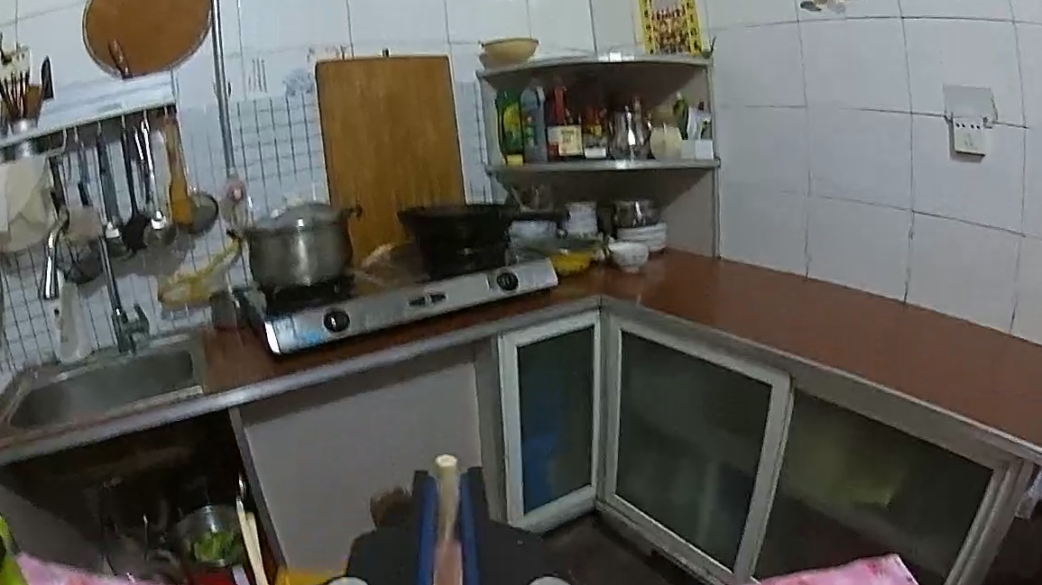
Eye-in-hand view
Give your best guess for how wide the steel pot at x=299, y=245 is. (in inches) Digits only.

9.3

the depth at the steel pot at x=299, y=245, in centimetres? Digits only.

117.6

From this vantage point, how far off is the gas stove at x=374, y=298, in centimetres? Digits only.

117.2

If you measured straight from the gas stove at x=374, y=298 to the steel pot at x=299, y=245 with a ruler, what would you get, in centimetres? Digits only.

20.8

